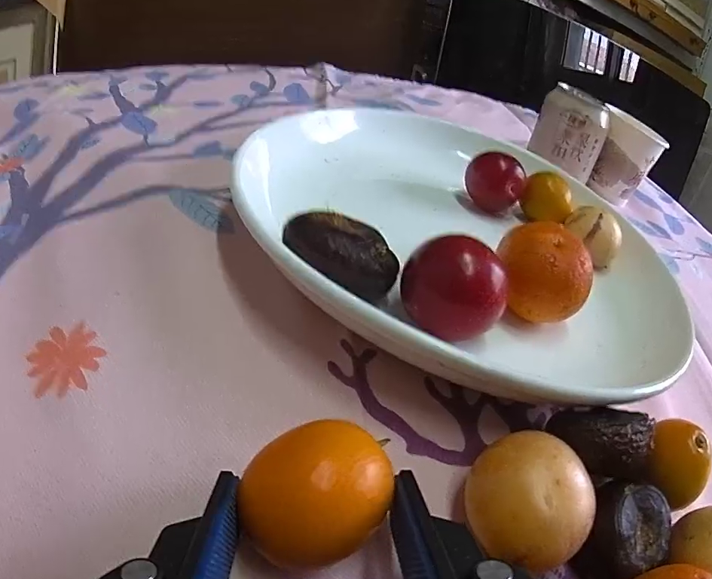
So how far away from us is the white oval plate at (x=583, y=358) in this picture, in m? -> 0.199 meters
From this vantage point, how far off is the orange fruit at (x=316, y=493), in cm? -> 9.8 centimeters
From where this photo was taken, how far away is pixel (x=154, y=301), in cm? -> 17.4 centimeters
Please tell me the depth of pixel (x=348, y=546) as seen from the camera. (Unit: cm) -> 10.0 centimeters
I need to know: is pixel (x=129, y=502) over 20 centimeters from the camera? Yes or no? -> no
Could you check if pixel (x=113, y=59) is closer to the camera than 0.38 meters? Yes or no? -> no
